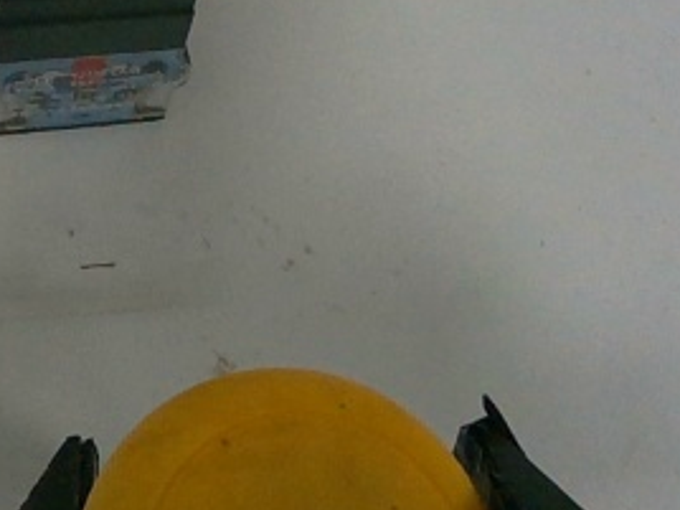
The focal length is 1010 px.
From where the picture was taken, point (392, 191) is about 0.197m away.
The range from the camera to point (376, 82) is 0.206m.
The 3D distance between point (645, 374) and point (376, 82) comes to 0.074m.
